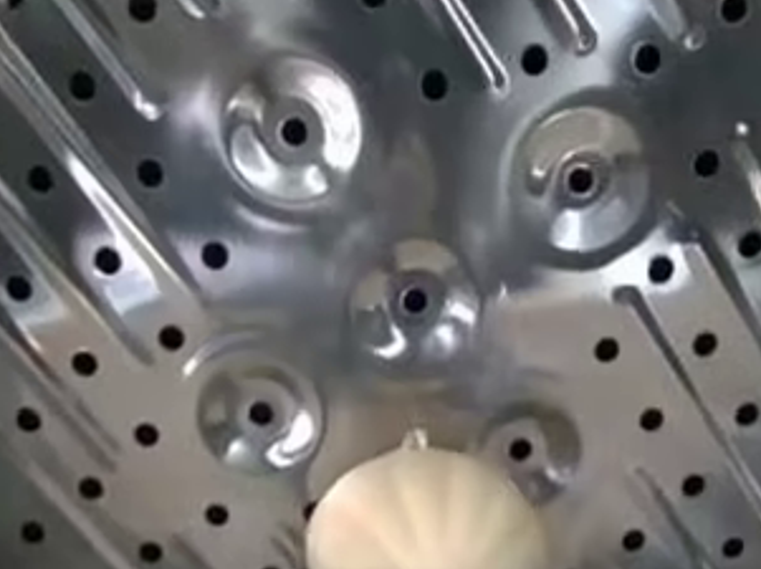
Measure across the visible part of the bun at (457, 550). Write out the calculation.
Physical span: about 6.5 cm
Edges: (307, 550), (544, 550)
Span in pixels = 544 - 307 = 237 px
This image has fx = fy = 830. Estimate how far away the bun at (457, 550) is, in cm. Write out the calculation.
Depth = focal length * physical span / span in pixels = 830 * 6.5 / 237 = 22.8 cm
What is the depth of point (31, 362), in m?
0.22
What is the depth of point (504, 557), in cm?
22.1
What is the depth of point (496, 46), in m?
0.20
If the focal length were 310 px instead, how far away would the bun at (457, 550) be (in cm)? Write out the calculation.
Depth = focal length * physical span / span in pixels = 310 * 6.5 / 237 = 8.5 cm
